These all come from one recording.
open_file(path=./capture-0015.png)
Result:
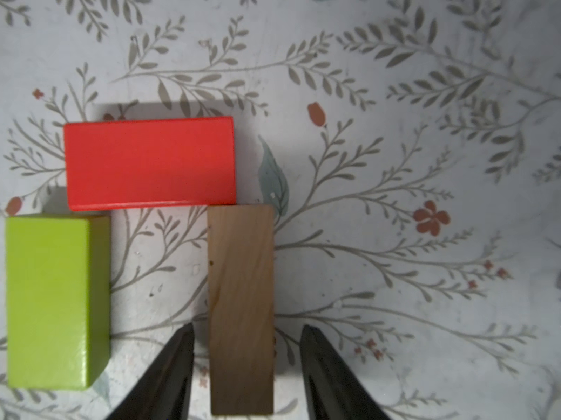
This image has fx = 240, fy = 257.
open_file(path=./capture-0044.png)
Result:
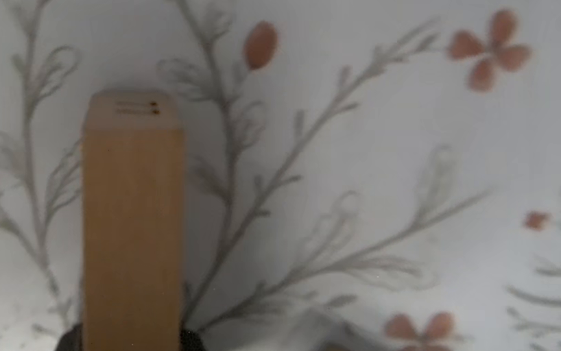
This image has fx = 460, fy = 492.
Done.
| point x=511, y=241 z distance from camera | 10.7cm |
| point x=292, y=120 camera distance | 9.0cm |
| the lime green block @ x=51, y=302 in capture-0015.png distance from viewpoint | 7.6cm |
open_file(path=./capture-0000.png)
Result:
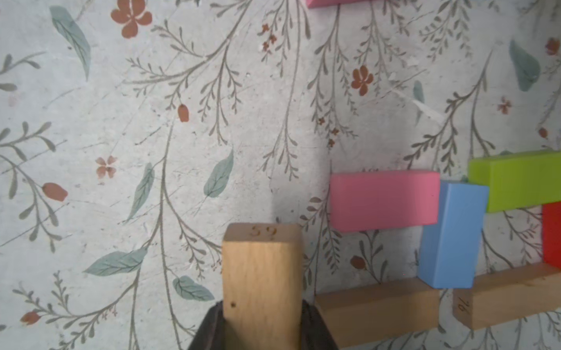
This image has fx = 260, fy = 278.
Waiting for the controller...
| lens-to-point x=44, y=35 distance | 11.3cm |
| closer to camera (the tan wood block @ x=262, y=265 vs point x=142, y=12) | the tan wood block @ x=262, y=265 |
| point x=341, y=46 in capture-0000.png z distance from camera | 14.7cm |
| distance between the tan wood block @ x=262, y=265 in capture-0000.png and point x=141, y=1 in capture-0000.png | 12.6cm |
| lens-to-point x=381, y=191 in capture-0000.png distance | 14.7cm |
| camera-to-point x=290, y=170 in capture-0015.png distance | 10.0cm |
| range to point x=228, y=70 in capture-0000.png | 13.4cm |
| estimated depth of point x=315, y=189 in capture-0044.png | 9.6cm |
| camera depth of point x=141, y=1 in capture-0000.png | 12.1cm |
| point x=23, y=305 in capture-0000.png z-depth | 12.5cm |
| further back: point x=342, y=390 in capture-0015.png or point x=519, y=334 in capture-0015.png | point x=519, y=334 in capture-0015.png |
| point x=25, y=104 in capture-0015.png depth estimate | 8.4cm |
